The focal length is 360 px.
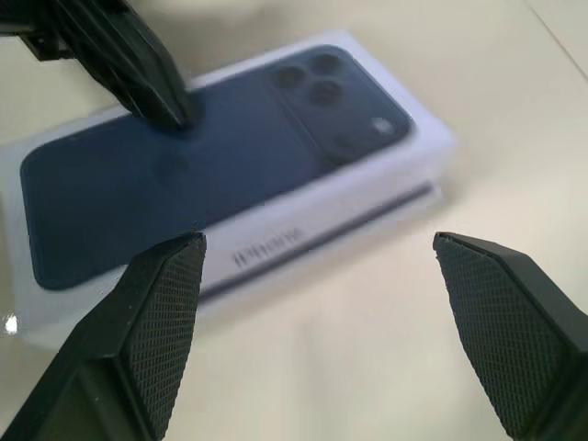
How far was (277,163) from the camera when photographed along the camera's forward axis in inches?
5.80

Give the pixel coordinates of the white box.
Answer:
[386, 187]

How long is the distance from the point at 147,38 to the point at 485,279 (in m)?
0.15

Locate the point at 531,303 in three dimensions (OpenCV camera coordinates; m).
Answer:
(0.044, 0.015, 0.065)

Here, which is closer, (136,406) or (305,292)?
(136,406)

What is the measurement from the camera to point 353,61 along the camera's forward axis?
0.576 feet

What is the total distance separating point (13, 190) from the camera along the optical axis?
13.8 centimetres

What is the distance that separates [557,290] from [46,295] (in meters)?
0.14

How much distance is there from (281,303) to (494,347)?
9.5cm

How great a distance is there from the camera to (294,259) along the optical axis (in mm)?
161

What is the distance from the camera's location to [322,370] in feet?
0.49

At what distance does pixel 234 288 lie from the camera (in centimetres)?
15.5

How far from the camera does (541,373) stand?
62 millimetres

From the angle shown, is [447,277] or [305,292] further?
[305,292]

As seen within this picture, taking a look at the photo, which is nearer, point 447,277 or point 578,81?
point 447,277

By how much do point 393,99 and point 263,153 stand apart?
0.222 feet

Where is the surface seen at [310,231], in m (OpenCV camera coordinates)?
(0.010, 0.005, 0.158)

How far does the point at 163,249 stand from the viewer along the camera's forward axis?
0.08m
